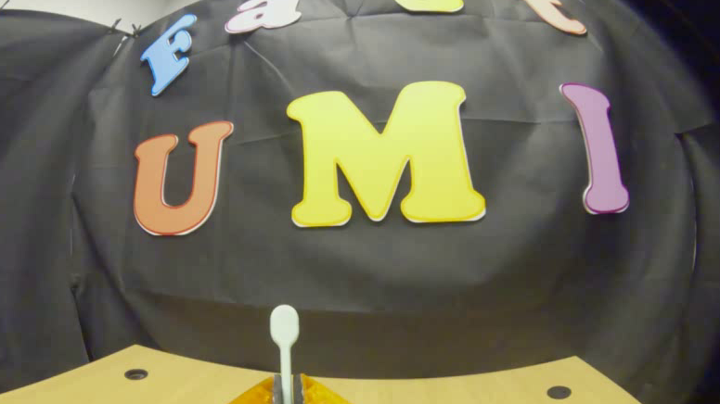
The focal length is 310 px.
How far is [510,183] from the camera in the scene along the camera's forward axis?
0.49 m

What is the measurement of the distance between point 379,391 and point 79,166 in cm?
115.3

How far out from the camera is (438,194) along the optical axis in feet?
1.71

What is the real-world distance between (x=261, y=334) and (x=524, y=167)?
25.08 inches

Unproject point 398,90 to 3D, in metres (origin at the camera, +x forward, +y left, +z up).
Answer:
(0.577, -0.089, 0.261)

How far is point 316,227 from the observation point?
0.56 m

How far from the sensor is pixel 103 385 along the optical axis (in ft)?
1.02

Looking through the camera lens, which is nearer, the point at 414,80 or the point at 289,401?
the point at 289,401

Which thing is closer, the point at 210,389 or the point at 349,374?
the point at 210,389

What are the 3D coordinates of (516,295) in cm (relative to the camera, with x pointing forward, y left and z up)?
(47.6, -30.1, -17.6)

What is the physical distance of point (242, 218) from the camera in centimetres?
57.7

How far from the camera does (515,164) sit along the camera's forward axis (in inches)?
19.59

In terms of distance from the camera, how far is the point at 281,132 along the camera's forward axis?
0.61 metres

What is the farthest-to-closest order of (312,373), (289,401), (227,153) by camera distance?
(227,153)
(312,373)
(289,401)

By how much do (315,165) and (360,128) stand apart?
12.2cm

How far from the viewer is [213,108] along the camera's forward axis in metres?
0.67

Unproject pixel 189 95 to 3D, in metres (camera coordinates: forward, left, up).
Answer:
(0.692, 0.449, 0.361)

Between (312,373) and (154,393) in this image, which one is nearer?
(154,393)

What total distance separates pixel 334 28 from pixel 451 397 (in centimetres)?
96.6

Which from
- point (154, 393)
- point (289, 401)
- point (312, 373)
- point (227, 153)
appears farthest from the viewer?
point (227, 153)

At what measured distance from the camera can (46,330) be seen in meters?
0.44

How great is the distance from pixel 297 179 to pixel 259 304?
29.5 cm

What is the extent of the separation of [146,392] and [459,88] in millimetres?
932
